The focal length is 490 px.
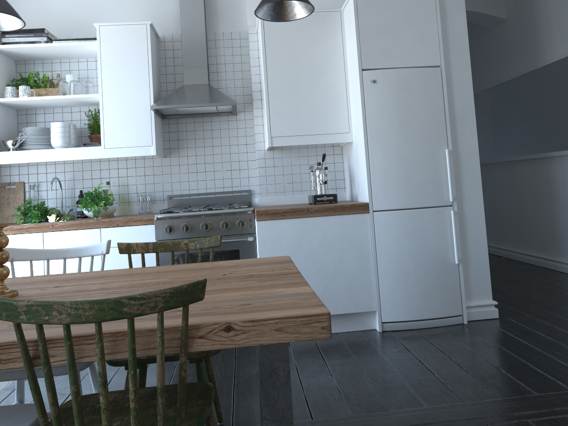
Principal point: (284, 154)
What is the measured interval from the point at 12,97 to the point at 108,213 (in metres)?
1.15

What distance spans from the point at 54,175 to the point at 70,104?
0.60m

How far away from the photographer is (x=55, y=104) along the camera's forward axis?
391cm

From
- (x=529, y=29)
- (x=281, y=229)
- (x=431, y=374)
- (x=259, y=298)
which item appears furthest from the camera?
(x=529, y=29)

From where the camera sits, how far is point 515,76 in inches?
213

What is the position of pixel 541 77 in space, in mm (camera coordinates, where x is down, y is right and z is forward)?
(-783, 2620, 4978)

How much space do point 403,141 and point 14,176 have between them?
3.10 meters

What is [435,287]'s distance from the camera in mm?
3349

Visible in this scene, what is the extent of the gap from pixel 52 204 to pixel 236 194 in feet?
4.91

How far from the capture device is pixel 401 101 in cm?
342

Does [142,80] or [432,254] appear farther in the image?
[142,80]

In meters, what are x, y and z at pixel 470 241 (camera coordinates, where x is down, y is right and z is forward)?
(0.62, 1.33, 3.49)

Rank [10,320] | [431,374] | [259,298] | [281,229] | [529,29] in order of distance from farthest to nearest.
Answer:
[529,29], [281,229], [431,374], [259,298], [10,320]

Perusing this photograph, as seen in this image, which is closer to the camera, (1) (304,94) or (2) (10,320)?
(2) (10,320)

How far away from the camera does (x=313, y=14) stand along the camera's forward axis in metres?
3.76

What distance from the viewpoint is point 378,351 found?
9.63ft

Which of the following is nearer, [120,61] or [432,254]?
[432,254]

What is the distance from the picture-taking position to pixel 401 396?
7.59ft

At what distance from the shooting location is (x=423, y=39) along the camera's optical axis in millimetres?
3491

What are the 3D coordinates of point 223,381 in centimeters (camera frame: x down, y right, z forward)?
(123, -33, 263)

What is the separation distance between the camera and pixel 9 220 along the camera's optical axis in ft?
12.9

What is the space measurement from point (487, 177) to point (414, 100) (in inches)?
131

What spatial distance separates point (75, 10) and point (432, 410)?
12.8ft
